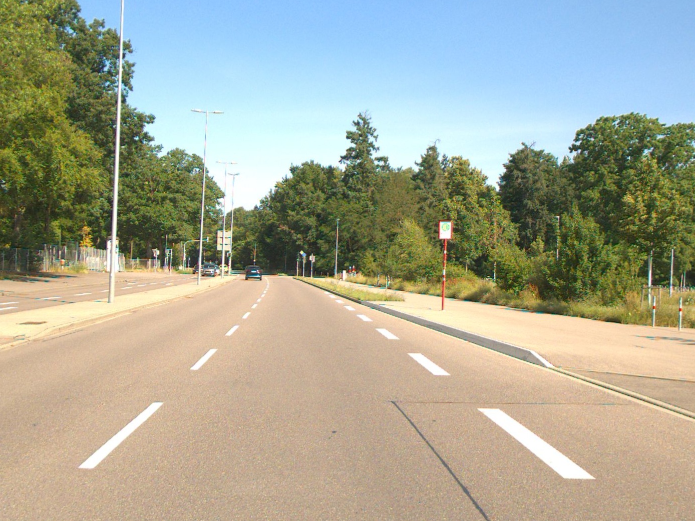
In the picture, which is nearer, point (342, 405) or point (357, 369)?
point (342, 405)

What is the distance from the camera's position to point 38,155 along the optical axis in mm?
49582

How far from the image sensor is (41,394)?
9.61 m

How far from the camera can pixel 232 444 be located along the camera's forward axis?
7028 mm

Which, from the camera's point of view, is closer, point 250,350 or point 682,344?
point 250,350

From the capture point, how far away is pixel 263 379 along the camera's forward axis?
1129 cm

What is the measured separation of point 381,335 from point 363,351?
355 centimetres

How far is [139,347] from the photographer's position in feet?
50.1

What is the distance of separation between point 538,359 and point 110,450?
9.18m

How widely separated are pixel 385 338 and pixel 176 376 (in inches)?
309

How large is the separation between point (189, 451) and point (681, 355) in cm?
1148

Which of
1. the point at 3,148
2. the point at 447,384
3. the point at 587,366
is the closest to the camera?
the point at 447,384

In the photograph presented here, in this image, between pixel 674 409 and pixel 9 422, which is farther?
pixel 674 409

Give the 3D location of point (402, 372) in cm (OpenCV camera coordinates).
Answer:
(84, 163, 1241)

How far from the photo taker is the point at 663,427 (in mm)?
8380

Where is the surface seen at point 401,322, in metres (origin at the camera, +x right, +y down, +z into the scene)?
(1.60, 1.75, 24.00)

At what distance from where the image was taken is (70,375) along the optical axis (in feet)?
36.8

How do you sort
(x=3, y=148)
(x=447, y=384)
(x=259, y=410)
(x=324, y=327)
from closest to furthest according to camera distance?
(x=259, y=410), (x=447, y=384), (x=324, y=327), (x=3, y=148)

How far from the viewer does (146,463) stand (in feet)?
20.6

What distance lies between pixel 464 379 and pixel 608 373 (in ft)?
8.32

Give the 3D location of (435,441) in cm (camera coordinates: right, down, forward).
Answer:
(79, 155, 730)

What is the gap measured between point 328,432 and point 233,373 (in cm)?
438

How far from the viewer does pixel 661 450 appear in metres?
7.27
